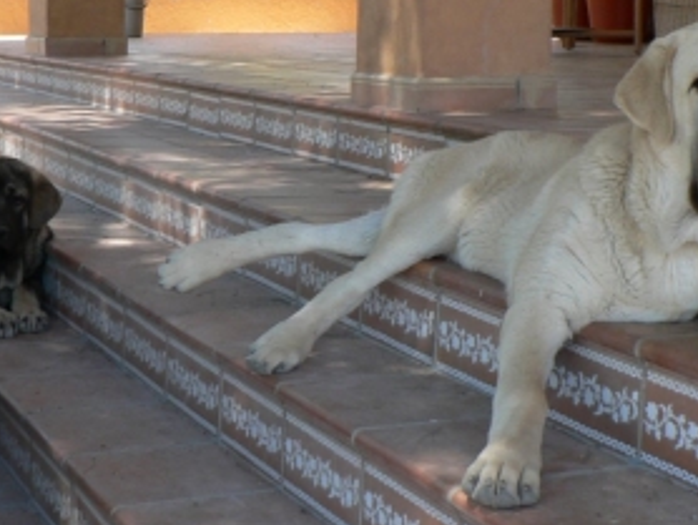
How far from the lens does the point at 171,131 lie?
6941 millimetres

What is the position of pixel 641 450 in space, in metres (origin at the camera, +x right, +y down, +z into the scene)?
(0.59, 0.38, 2.99)

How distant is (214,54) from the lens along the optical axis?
33.3ft

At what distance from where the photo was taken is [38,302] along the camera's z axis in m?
5.39

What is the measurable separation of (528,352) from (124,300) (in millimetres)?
1969

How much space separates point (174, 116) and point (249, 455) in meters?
3.79

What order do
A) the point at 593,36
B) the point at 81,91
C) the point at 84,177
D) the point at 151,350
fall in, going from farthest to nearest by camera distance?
the point at 593,36
the point at 81,91
the point at 84,177
the point at 151,350

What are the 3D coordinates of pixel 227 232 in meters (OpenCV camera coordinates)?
(-0.42, -0.10, 4.91)

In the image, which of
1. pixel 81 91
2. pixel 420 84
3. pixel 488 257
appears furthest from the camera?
pixel 81 91

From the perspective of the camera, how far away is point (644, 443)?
298 cm

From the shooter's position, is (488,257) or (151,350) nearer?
(488,257)

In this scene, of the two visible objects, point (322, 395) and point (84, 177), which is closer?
point (322, 395)

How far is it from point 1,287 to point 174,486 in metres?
2.00

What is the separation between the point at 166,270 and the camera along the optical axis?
4445 millimetres

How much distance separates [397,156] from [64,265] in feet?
4.26

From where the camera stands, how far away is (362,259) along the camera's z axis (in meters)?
3.97

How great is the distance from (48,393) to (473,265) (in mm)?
1511

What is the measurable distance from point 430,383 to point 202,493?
2.02 ft

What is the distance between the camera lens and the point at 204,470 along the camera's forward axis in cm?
366

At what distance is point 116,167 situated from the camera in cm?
599

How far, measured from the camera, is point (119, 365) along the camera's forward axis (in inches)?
186

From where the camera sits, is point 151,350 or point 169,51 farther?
point 169,51

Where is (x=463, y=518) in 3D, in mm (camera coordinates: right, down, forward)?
(212, 479, 2752)
